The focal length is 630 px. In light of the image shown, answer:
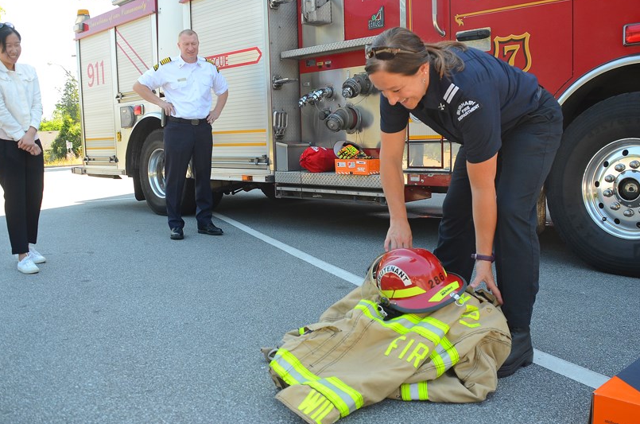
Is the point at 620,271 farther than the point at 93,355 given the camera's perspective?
Yes

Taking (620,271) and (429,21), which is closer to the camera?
(620,271)

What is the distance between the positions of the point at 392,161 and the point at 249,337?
115 cm

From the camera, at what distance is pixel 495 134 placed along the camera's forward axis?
8.07 ft

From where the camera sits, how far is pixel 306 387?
2.33 metres

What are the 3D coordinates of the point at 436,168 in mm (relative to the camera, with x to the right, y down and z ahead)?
(964, -362, 5205)

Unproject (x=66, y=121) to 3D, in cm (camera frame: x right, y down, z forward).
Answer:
(-1852, -662, 4501)

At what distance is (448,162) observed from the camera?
5144 millimetres

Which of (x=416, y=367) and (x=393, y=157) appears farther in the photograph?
(x=393, y=157)

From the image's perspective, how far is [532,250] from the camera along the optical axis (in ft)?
9.11

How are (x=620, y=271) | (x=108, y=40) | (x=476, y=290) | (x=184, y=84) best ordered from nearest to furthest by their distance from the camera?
(x=476, y=290), (x=620, y=271), (x=184, y=84), (x=108, y=40)

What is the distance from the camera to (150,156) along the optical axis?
7943 mm

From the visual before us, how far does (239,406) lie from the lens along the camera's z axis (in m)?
2.40

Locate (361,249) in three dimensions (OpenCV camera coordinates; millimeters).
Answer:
(358, 324, 5466)

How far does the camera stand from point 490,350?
8.38 ft

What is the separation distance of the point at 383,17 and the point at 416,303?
3699mm

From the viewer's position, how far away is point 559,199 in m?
4.57

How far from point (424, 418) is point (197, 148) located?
181 inches

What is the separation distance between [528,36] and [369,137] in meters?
1.75

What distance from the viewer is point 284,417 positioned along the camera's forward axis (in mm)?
2322

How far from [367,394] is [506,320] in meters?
0.71

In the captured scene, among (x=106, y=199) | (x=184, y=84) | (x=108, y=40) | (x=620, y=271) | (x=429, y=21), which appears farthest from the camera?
(x=106, y=199)

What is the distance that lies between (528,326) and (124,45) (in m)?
7.21
